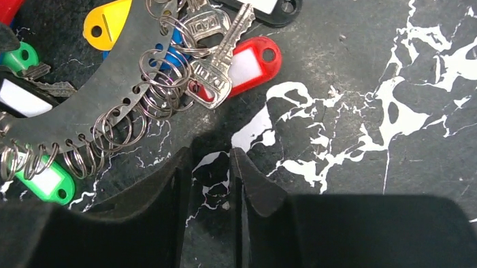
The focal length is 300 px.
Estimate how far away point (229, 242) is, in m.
0.161
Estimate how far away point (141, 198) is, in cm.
8.1
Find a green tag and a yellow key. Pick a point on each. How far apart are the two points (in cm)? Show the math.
Green tag: pixel (22, 58), depth ≈ 16.6 cm
Yellow key: pixel (104, 22), depth ≈ 14.6 cm
Difference across the image ≈ 5.7 cm
Depth difference = 16.6 − 14.6 = 2.0 cm
Straight-line distance = √(difference across the image² + depth difference²) = √(5.7² + 2.0²) = 6.0 cm
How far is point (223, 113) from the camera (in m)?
0.151
